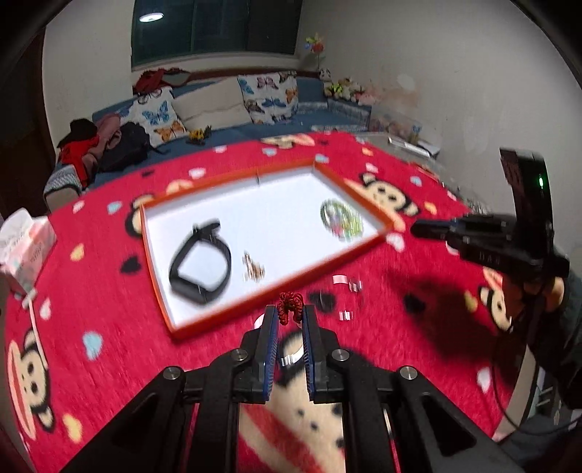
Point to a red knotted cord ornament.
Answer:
[288, 307]

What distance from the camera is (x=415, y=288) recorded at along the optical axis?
10.07 inches

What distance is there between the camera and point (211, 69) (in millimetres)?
1484

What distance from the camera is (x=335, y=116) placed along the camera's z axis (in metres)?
1.890

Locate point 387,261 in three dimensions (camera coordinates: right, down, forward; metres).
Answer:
(0.130, 0.012, 0.283)

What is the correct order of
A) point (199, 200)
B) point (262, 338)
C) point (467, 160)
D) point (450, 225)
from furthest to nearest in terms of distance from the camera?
point (467, 160)
point (199, 200)
point (450, 225)
point (262, 338)

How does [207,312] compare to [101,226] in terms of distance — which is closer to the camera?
[207,312]

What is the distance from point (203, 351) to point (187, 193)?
0.216 meters

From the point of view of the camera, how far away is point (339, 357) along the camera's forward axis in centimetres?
7.5

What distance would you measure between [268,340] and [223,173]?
357 mm

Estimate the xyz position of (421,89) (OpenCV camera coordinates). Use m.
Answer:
(1.177, -1.483, 1.353)

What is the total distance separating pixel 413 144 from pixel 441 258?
1.718 meters

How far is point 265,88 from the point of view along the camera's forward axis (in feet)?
4.992

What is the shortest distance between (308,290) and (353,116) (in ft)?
7.213

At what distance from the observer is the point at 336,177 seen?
0.356 m

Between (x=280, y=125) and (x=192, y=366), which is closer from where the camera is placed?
(x=192, y=366)

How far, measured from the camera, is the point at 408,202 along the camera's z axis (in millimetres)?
388

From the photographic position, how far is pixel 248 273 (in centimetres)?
23.9
